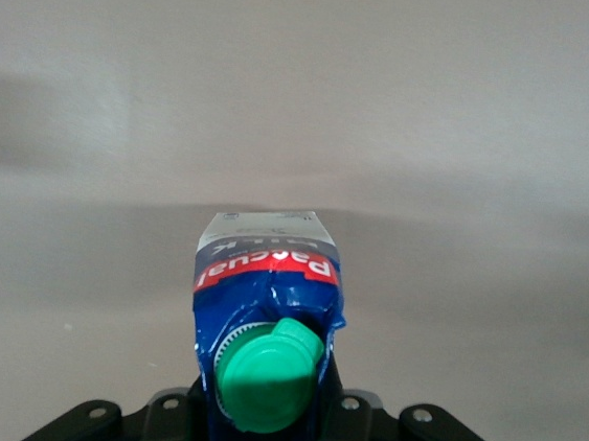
**Distance of the surface at column 280, row 97 from the lens?**
approximately 35.5 centimetres

**I'd like the distance from the camera to the surface at column 423, row 356.**
approximately 40.8 centimetres

**Depth of the surface at column 228, row 27 from the viewer?**
approximately 34.2 centimetres

**Give me the depth of the surface at column 388, row 306.**
approximately 39.5 centimetres

